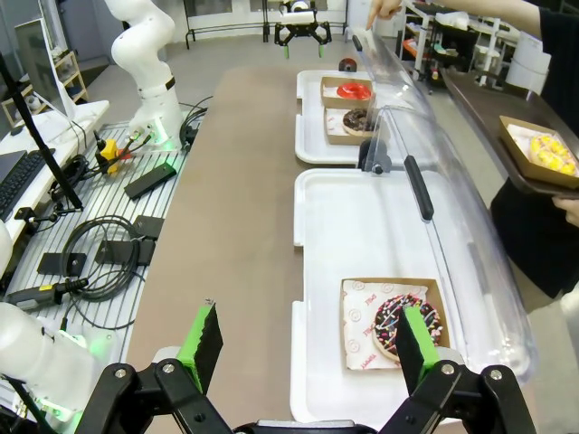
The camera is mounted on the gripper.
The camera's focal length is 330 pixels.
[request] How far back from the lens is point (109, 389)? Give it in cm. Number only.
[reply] 7.9
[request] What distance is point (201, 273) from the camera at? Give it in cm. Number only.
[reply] 50.3
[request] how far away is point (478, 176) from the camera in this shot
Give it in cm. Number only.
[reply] 194.8
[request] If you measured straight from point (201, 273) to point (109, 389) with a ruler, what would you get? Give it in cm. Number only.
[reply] 43.5
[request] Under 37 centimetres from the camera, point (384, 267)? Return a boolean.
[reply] false
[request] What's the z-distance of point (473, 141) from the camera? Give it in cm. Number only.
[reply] 222.9
